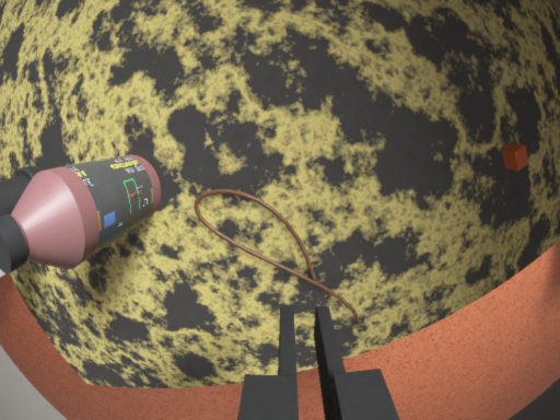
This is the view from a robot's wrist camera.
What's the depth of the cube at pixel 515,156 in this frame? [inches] 6.9 inches.
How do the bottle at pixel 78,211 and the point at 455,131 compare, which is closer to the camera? The bottle at pixel 78,211.
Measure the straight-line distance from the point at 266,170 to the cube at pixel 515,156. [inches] 10.1 inches.
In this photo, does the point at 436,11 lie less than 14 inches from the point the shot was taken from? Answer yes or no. Yes.
